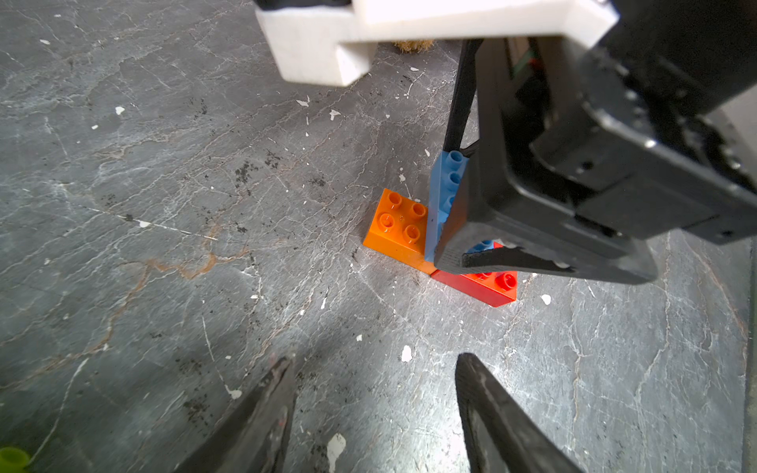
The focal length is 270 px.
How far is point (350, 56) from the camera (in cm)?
7.6
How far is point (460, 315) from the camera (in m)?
0.165
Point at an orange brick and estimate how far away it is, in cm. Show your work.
Pixel: (395, 237)
Opposite edges: (396, 259), (421, 204)
Apparent size = √((421 − 396)² + (259 − 204)²) = 60 px
Actual size ≈ 3.6 cm
Depth = focal length × actual size / apparent size = 270 × 3.6 / 60 = 16.2 cm
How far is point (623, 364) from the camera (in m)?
0.181
